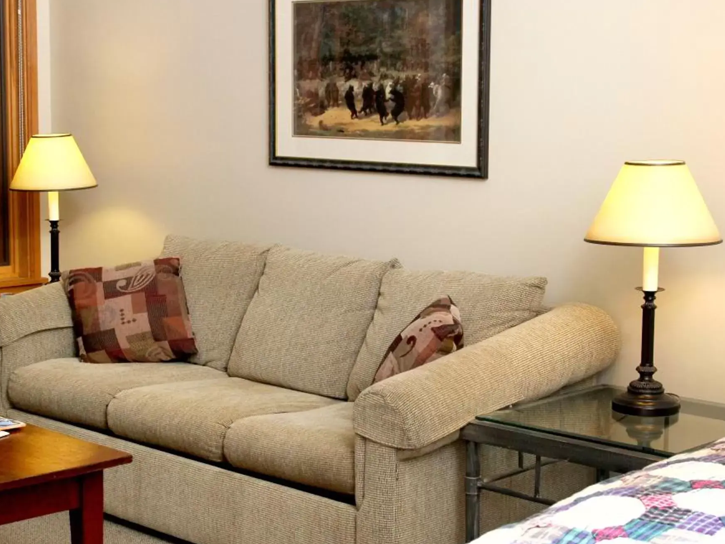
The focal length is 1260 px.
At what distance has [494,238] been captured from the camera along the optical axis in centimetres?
413

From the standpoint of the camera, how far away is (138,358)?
4.49m

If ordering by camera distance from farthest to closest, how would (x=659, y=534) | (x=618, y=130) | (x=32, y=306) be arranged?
(x=32, y=306)
(x=618, y=130)
(x=659, y=534)

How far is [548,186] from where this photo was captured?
13.0 feet

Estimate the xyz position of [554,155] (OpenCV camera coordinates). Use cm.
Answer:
(59, -36, 395)

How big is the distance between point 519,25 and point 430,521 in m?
1.59

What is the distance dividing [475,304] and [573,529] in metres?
2.10

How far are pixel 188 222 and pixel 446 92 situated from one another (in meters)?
1.41

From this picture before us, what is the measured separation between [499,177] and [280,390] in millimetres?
994

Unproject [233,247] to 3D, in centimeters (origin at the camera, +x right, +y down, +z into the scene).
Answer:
(-48, -9, 467)

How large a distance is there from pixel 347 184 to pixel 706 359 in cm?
146

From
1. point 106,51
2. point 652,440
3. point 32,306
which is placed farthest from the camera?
point 106,51

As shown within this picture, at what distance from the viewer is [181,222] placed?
515cm

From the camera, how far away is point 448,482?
3.41 m

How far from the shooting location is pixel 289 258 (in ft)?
14.6

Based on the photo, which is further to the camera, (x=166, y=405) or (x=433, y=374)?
(x=166, y=405)

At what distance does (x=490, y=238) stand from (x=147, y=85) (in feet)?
5.93

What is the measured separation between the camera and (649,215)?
3.29 metres

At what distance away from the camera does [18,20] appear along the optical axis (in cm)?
549

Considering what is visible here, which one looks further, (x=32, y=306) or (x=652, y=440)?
(x=32, y=306)

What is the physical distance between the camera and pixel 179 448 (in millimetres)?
3851

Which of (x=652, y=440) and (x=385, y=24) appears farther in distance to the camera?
(x=385, y=24)

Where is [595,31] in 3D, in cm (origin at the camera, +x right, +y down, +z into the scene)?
(69, -72, 382)
